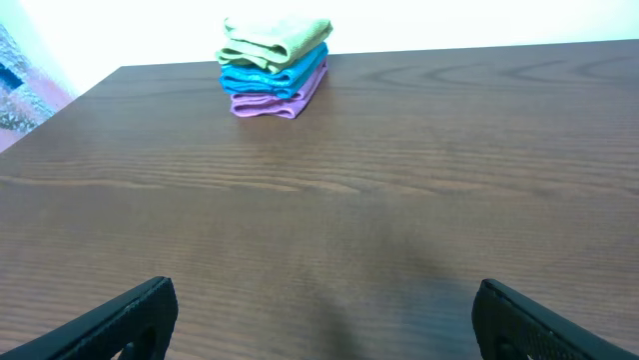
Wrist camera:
Operator: Quick one: pixel <613, 89> or pixel <291, 260>, which is farther out from the camera?
Robot: pixel <613, 89>
Operator: how much further back is pixel <560, 174> compared to pixel <568, 265>
Measure in millimetres. Digits only.
Robot: 69
Operator: What is the true 3D distance from pixel <37, 81> to pixel <568, 265> in millimetres? Digits only.
Robot: 981
Operator: hey which is further back, pixel <37, 81> or pixel <419, 66>
Robot: pixel <37, 81>
Operator: Range to pixel <171, 342> in millimetres? Digits only.
Robot: 235
